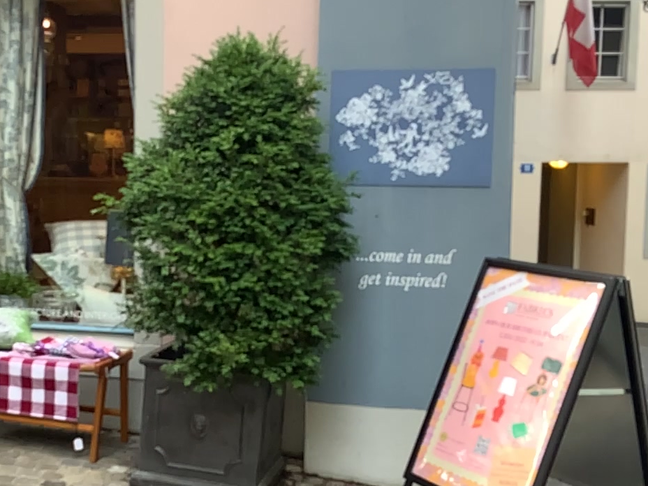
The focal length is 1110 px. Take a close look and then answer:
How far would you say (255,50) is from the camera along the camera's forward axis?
430cm

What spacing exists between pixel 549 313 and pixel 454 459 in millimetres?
599

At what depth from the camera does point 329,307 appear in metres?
4.31

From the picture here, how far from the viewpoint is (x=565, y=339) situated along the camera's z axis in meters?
3.70

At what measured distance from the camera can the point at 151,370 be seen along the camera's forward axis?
14.2ft

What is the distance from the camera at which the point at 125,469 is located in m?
4.66

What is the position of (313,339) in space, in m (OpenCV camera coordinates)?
(-0.04, 0.37, 4.29)

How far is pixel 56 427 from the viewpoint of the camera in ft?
15.7

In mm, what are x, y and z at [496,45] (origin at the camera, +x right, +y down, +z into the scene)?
(710, -814, 4681)

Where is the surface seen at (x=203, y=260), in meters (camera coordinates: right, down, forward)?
(-0.45, 0.06, 4.09)

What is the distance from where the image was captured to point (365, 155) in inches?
190

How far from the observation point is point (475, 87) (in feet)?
15.5

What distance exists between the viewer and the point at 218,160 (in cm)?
420

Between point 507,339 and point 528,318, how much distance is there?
103 mm
